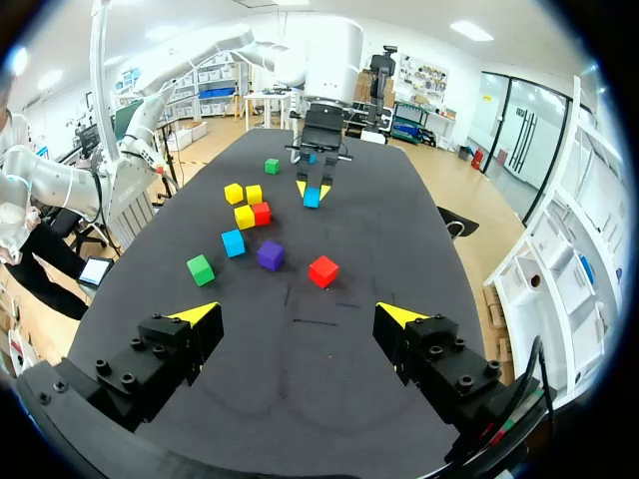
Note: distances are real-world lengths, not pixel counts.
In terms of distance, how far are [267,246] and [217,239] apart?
112 mm

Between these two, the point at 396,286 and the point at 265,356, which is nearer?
the point at 265,356

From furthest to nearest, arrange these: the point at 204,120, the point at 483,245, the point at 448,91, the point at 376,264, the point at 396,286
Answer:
the point at 204,120 > the point at 448,91 > the point at 483,245 > the point at 376,264 > the point at 396,286

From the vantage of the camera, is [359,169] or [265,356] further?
[359,169]

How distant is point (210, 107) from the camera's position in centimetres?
387.3

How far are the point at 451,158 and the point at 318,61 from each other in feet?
14.08

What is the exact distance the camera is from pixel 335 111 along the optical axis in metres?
0.33

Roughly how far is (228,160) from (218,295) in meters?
0.47

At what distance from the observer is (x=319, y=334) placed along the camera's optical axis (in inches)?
9.66

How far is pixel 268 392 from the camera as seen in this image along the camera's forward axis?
0.607ft

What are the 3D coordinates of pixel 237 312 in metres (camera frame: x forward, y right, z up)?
(0.259, -0.093, -0.108)

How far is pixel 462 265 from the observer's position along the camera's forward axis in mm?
334

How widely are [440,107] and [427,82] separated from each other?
0.61 metres

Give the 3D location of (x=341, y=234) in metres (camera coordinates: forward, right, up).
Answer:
(0.385, 0.065, -0.003)

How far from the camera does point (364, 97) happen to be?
123.37 inches

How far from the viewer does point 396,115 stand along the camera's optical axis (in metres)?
3.49

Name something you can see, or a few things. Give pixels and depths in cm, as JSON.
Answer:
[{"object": "red cube", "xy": [321, 270], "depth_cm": 29.1}]

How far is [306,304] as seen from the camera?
0.28 meters
